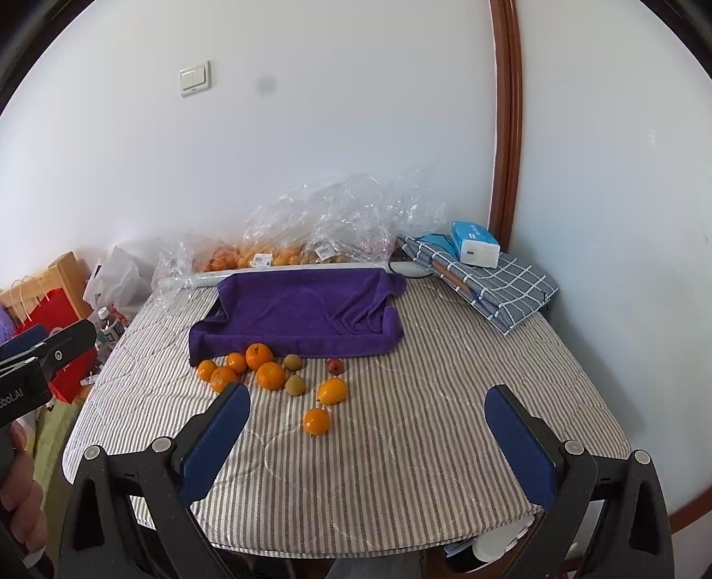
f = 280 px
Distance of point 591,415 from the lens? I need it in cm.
27.9
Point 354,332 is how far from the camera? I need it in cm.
45.4
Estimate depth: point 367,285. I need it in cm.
55.3
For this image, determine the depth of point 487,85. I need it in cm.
55.6
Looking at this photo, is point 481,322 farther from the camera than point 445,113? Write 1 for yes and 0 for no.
0
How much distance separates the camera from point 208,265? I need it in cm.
63.3
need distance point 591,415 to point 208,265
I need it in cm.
82.9
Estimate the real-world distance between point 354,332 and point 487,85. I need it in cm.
71.9
